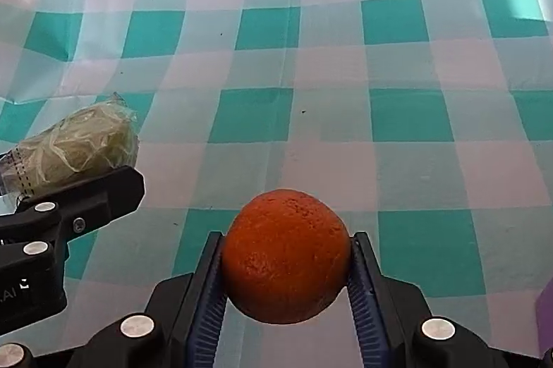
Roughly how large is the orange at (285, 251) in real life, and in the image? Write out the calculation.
Actual size ~ 3.4 cm
Edges: (274, 323), (295, 191)
Size in pixels = sqrt((295 - 274)**2 + (323 - 191)**2) = 134 px
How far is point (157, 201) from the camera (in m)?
0.264
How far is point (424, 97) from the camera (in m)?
0.308
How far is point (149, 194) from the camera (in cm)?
26.7
